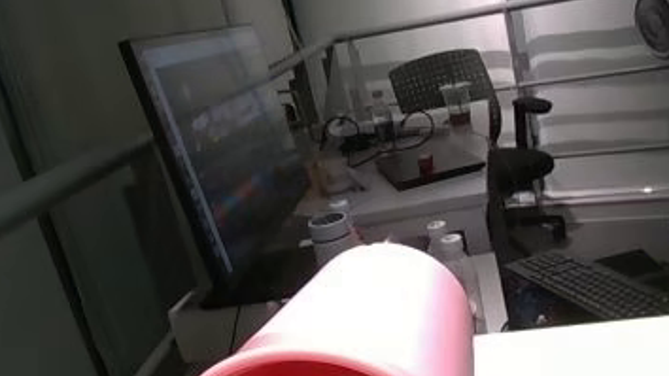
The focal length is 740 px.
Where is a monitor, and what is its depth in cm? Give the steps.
Position in the image: (203, 84)
Opposite edges: (186, 34), (267, 244)
Size in pixels = √((267 - 186)² + (244 - 34)²) = 225 px
True size ≈ 35.0 cm
Distance from the camera = focal length · true size / size in pixels = 740 · 35.0 / 225 = 115.1 cm
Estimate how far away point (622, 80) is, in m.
3.179
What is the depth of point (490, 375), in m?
0.745
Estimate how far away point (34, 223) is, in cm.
125.1
